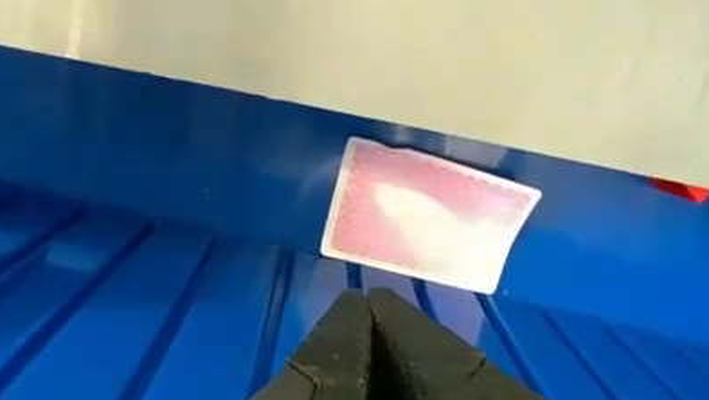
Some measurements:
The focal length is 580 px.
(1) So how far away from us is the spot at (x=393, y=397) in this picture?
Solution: 80 mm
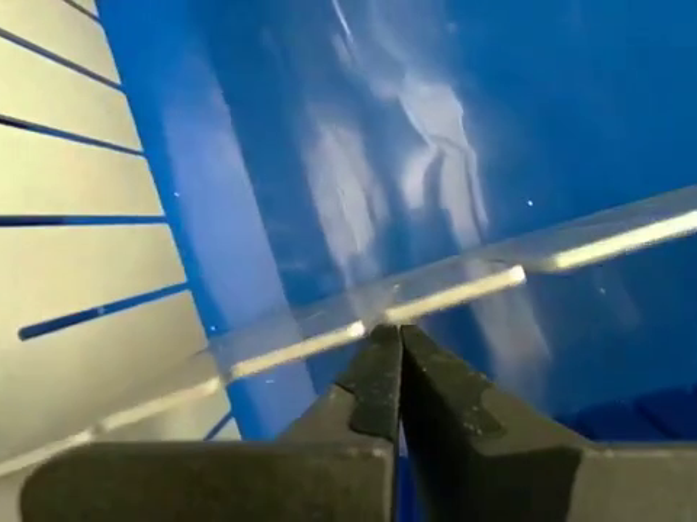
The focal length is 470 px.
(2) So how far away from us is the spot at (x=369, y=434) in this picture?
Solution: 59 mm
